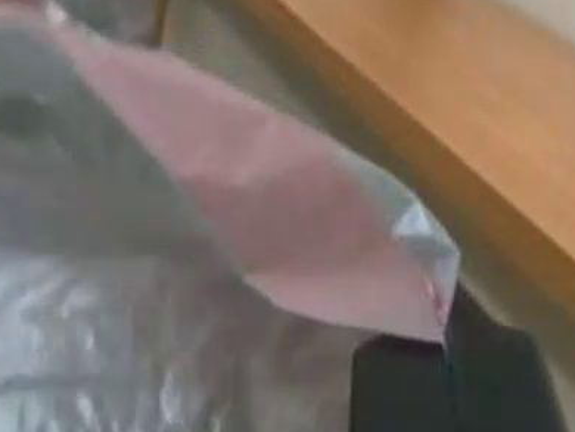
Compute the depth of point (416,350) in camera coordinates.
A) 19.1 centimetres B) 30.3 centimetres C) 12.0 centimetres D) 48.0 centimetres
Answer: C) 12.0 centimetres
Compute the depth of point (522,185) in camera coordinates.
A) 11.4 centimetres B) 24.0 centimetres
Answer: B) 24.0 centimetres
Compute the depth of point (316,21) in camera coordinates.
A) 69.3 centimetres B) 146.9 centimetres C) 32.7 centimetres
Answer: C) 32.7 centimetres
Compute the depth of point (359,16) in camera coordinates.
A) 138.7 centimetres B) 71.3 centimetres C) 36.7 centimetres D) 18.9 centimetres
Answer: C) 36.7 centimetres
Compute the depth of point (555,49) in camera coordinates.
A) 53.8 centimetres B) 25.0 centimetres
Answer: A) 53.8 centimetres
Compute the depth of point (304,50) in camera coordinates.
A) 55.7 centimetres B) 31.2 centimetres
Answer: B) 31.2 centimetres
